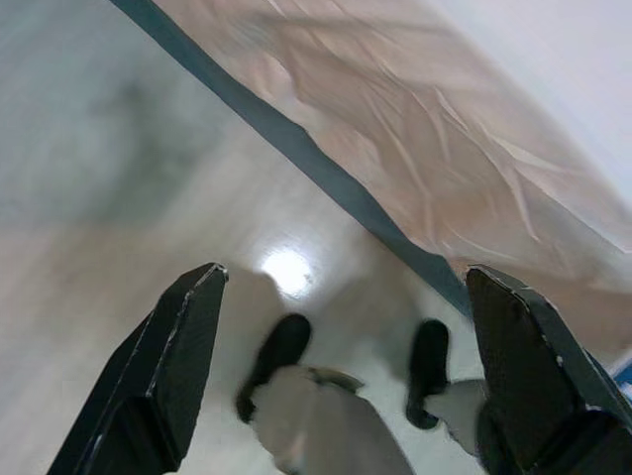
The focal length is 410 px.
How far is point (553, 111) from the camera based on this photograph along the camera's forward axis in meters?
0.260

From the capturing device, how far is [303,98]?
41.4cm

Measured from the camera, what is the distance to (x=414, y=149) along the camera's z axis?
1.147ft

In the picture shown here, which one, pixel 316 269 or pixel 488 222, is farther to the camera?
pixel 316 269

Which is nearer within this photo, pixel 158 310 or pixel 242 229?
pixel 158 310

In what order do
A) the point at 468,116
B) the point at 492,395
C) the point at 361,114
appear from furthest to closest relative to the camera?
the point at 361,114, the point at 468,116, the point at 492,395

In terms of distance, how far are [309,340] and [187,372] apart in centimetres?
61.3

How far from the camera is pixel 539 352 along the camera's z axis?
7.8 cm

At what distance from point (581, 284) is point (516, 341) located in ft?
0.932

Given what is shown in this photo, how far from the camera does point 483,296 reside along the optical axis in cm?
10.3

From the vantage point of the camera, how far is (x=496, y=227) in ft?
1.113

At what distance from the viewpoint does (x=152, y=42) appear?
66.2 cm

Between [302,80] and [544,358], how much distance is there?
1.185 feet

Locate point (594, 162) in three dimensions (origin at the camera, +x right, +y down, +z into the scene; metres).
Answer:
(0.182, -0.049, 0.260)

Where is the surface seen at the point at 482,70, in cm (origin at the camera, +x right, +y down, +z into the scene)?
(10.9, -10.9, 26.1)

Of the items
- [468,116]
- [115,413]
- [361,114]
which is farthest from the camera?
[361,114]

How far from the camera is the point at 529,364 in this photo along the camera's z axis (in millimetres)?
80

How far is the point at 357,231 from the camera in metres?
0.694

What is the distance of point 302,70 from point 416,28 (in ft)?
0.441

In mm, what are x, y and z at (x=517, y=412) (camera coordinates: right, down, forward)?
(42, 37, 84)

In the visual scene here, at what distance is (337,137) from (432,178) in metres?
0.122

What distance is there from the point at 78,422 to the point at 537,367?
0.270 ft

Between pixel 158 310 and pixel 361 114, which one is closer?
pixel 158 310
